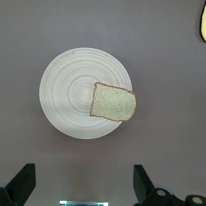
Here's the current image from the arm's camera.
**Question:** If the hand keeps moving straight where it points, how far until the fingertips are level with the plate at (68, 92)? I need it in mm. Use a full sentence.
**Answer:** The approach depth from the fingertips to the plate at (68, 92) is about 406 mm.

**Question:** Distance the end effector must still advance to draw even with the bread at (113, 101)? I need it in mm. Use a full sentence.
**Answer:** For the fingertips to be even with the bread at (113, 101), the arm must advance 379 mm.

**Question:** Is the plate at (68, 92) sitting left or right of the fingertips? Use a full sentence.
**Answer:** Aligning the TCP with the plate at (68, 92) requires a shift to the left.

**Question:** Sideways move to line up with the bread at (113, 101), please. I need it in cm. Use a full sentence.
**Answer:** With respect to the gripper tips, the lateral displacement of the bread at (113, 101) is 6.5 cm right.

